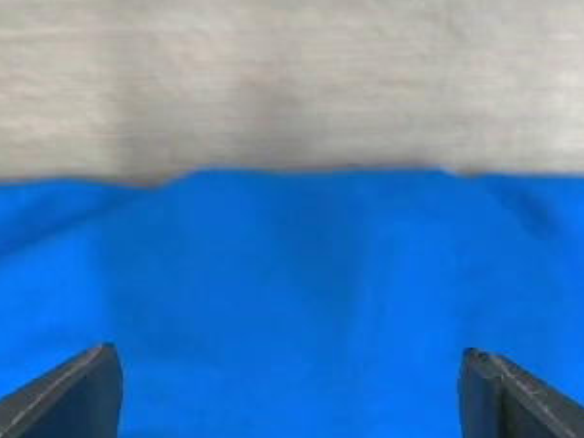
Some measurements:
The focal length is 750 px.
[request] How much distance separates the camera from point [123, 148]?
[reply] 23.6 centimetres
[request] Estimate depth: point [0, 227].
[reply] 22.5 centimetres
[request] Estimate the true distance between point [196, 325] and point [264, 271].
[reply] 2.6 centimetres
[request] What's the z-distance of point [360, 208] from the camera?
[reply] 21.2 centimetres
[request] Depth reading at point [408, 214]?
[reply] 21.2 centimetres
